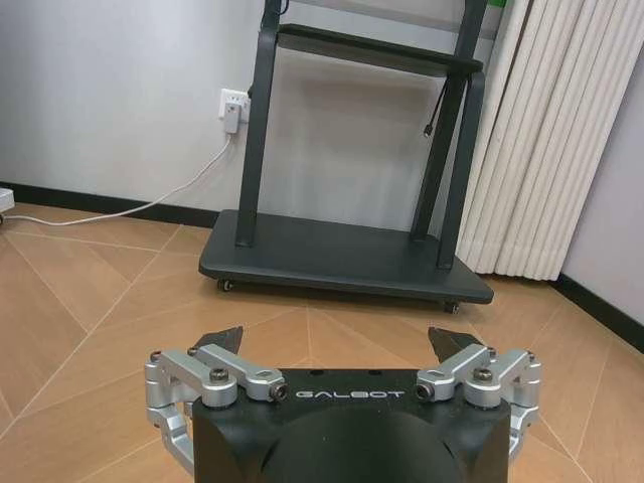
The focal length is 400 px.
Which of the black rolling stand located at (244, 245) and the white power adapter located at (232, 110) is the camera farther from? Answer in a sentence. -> The white power adapter sits farther back.
